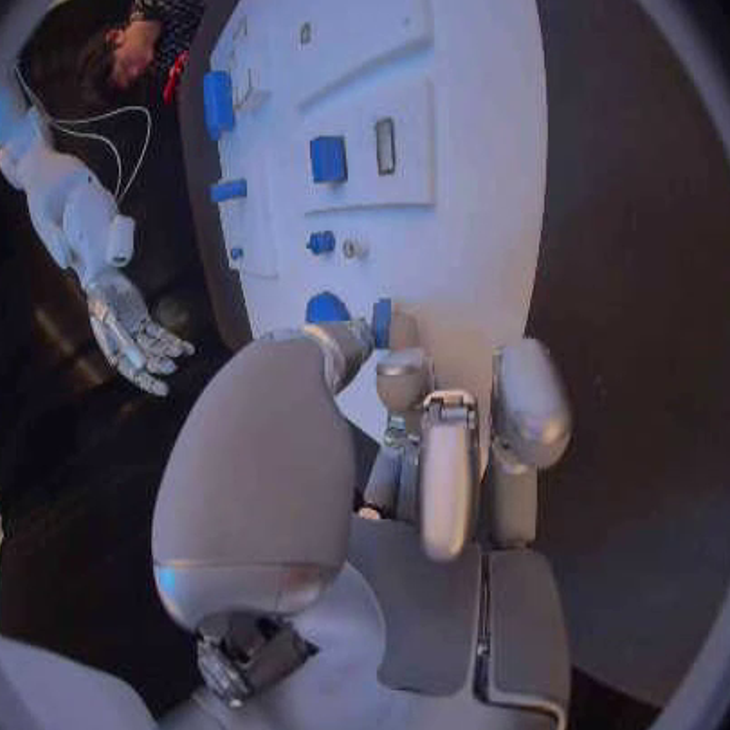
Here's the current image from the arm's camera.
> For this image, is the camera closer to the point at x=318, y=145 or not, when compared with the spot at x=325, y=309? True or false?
True
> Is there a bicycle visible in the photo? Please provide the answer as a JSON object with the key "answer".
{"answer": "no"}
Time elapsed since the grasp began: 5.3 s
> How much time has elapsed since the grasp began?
The time elapsed since the grasp began is 5.3 seconds.
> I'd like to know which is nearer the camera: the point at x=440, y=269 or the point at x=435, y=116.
point at x=435, y=116
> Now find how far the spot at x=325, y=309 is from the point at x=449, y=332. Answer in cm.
10.1
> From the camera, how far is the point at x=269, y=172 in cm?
19.3
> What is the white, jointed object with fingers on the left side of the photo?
It is a robotic arm with a hand.
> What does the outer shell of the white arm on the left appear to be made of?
It appears to be made of plastic.
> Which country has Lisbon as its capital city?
Portugal has Lisbon as its capital city.
